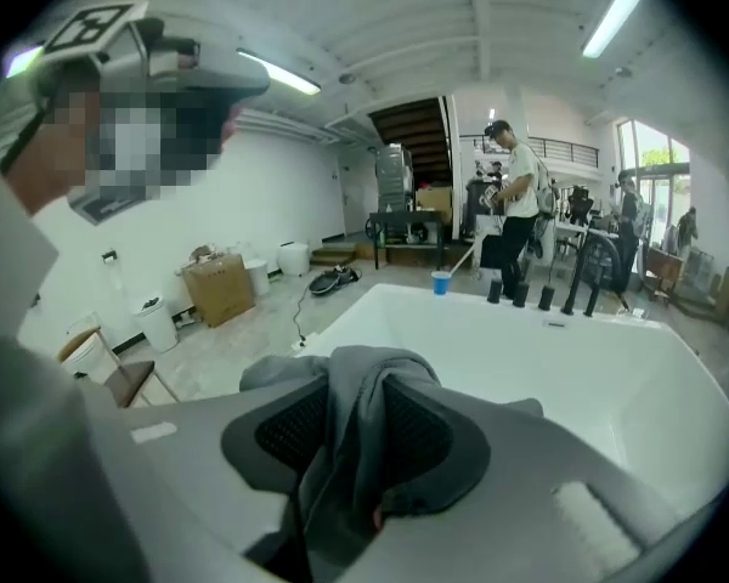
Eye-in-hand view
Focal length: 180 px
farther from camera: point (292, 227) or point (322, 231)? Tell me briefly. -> Probably point (322, 231).
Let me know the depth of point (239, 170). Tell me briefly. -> Roughly 1.99 m.
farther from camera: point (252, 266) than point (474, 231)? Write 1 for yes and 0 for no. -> 0
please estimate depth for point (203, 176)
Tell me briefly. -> Somewhere near 1.62 m.
